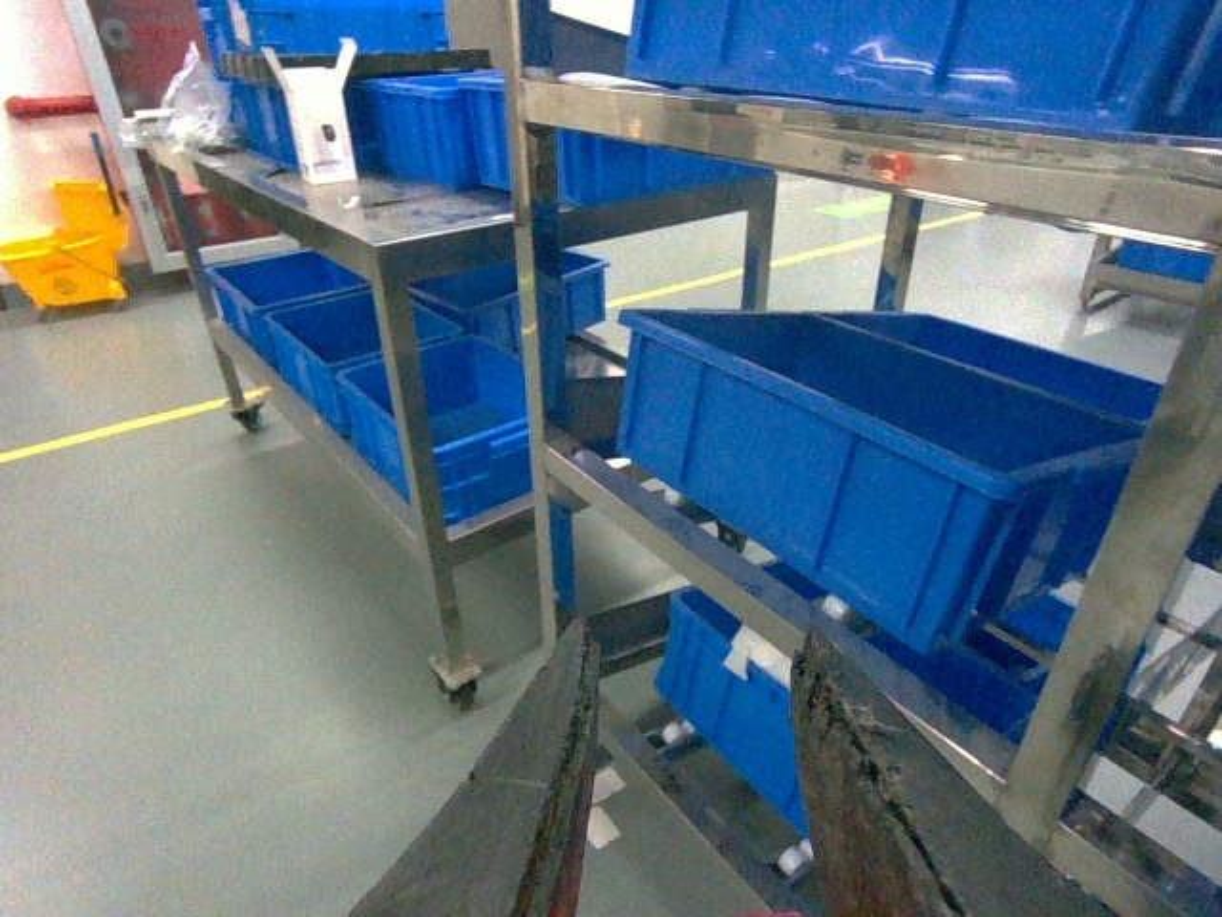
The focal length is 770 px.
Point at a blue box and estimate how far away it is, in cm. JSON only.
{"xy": [898, 469], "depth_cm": 62.0}
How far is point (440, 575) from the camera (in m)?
1.289
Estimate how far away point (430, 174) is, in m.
1.433
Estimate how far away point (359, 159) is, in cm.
157.2
